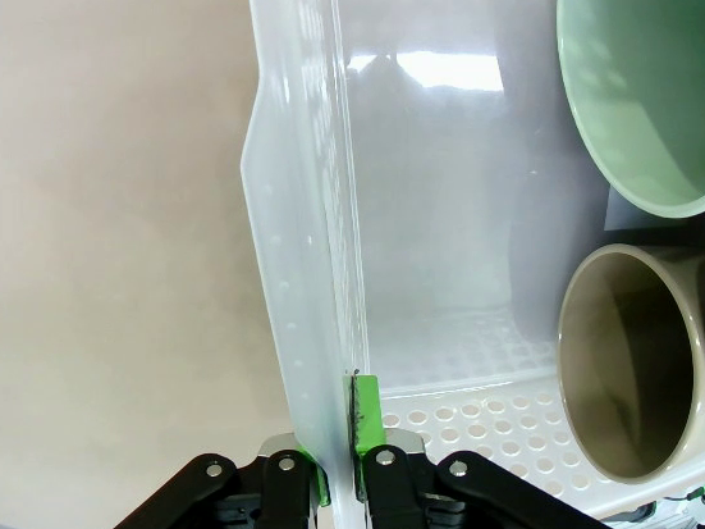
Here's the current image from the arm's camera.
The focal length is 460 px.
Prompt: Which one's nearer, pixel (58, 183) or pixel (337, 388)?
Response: Pixel (337, 388) is closer.

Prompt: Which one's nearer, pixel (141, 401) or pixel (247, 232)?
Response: Pixel (247, 232) is closer.

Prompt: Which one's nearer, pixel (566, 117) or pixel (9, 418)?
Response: Pixel (566, 117) is closer.

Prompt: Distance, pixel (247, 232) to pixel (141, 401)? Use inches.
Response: My estimate is 4.3 inches.

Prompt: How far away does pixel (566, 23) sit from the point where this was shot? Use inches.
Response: Roughly 5.5 inches.

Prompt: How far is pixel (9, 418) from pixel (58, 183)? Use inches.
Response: Approximately 6.6 inches.

